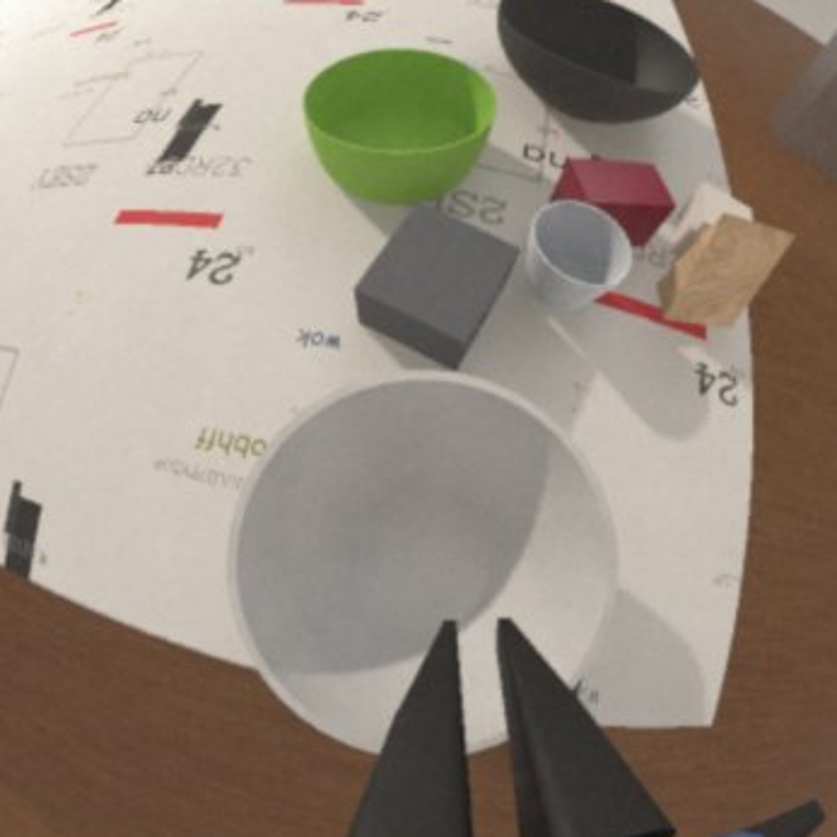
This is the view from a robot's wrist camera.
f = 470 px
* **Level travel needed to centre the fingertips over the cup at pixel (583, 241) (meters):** 0.19m
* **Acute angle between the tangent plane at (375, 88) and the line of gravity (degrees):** 10 deg
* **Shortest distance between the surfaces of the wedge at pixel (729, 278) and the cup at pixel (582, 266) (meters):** 0.04m
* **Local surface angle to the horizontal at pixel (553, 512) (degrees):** 58 deg
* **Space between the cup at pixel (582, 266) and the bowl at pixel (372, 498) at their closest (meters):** 0.08m
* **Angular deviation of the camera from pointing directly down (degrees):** 16 deg
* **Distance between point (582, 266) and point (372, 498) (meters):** 0.18m
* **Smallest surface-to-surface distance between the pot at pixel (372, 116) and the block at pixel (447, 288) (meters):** 0.02m
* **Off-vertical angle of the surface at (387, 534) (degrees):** 90 deg
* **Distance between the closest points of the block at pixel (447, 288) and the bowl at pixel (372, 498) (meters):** 0.03m
